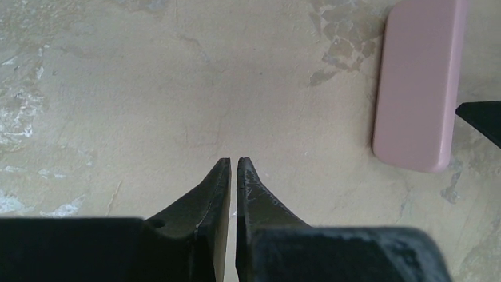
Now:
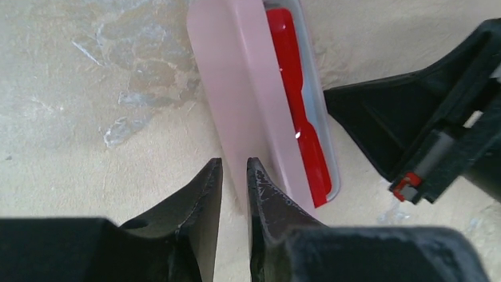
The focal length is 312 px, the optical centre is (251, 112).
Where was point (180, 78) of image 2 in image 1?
[354, 54]
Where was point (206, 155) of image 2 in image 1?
[355, 109]
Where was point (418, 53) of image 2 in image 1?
[477, 81]
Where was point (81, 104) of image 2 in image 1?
[303, 53]
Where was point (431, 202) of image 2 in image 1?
out of view
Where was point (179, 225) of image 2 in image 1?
on the gripper
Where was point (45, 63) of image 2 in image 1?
[292, 23]
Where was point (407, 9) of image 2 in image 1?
[474, 51]
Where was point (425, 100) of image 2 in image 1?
out of view
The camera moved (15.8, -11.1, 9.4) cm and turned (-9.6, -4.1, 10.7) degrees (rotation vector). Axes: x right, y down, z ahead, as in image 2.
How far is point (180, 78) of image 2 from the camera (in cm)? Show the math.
Same point in image 1: (354, 54)
Lens distortion: small
With the camera's turn undone = (354, 54) rotated by (9.6, 4.1, -10.7) degrees = (367, -27)
Parallax in x = 367 - 180 = 187 px
Pixels from centre = 367 - 251 = 116 px
Depth = (focal length * move right - pixels from centre * move ahead) / parallax = (312 * 15.8 - 116 * 9.4) / 187 = (4929.6 - 1090.4) / 187 = 3839.2 / 187 = 20.5 cm
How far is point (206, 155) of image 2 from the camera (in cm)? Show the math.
Same point in image 1: (355, 109)
Lens distortion: small
With the camera's turn undone = (355, 109) rotated by (9.6, 4.1, -10.7) degrees = (375, 33)
Parallax in x = 375 - 206 = 169 px
Pixels from centre = 375 - 251 = 124 px
Depth = (focal length * move right - pixels from centre * move ahead) / parallax = (312 * 15.8 - 124 * 9.4) / 169 = (4929.6 - 1165.6) / 169 = 3764 / 169 = 22.3 cm
